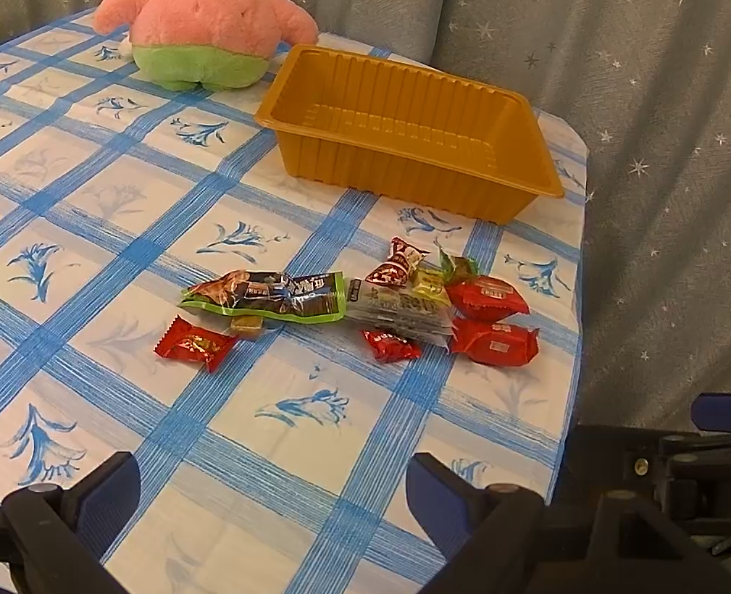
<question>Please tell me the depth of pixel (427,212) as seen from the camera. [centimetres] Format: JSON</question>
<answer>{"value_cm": 49.6}</answer>
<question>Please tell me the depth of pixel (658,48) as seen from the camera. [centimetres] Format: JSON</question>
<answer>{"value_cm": 63.2}</answer>
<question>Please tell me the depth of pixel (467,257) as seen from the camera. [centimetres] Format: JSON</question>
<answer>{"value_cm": 44.8}</answer>
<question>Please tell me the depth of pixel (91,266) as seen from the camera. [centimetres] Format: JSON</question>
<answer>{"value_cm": 37.4}</answer>
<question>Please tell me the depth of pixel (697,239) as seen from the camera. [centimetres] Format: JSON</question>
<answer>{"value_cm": 82.5}</answer>
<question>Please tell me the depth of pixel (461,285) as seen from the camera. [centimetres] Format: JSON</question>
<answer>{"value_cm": 40.8}</answer>
